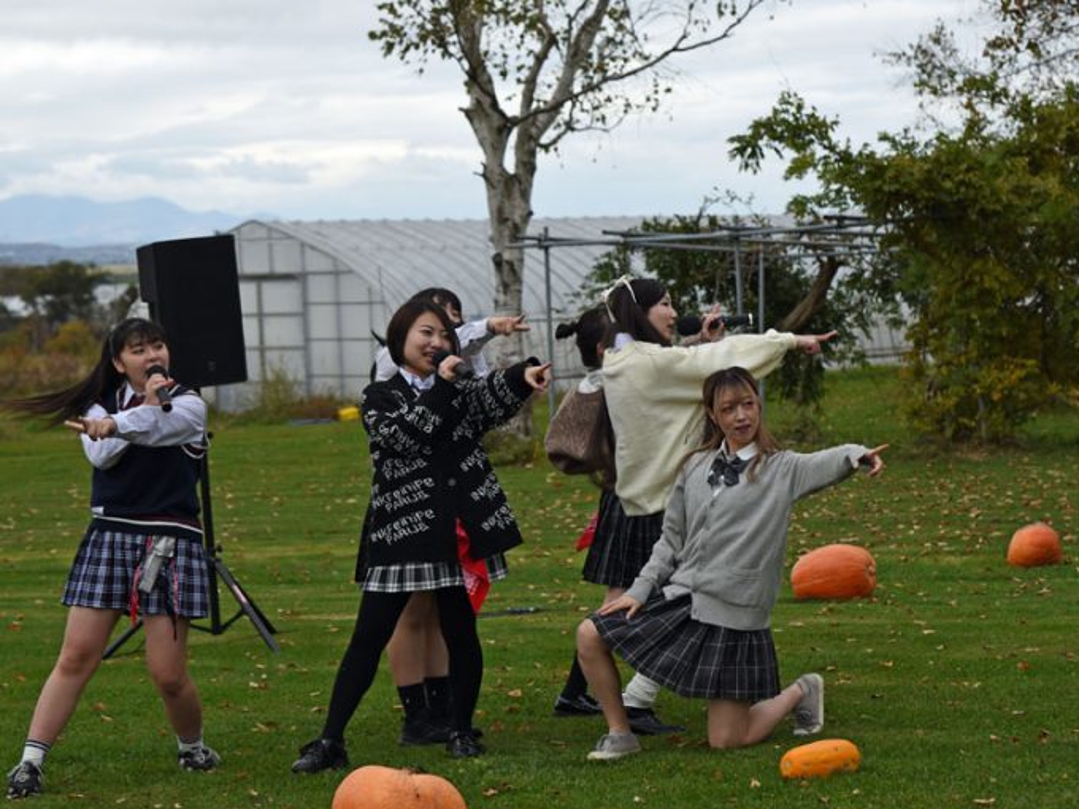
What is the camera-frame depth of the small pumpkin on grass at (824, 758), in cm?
655.9
